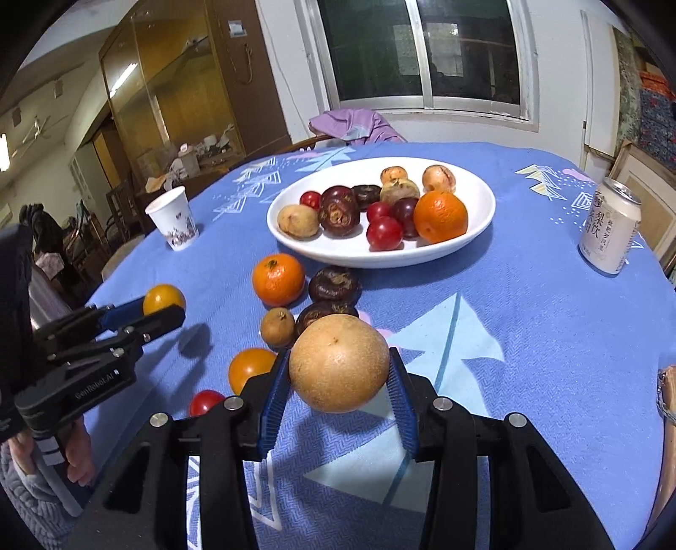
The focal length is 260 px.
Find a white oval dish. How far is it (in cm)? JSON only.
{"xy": [478, 199], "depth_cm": 25.3}
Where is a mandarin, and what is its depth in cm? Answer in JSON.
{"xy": [278, 279], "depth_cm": 19.9}
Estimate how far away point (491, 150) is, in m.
0.42
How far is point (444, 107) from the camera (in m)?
1.04
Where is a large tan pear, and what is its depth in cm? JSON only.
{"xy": [339, 363], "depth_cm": 10.0}
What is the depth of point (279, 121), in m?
1.24
